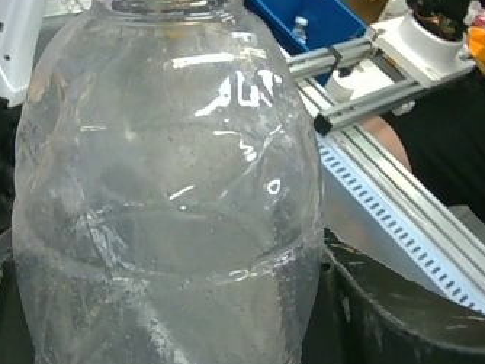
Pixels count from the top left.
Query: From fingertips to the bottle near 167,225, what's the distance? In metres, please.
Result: 0.066 metres
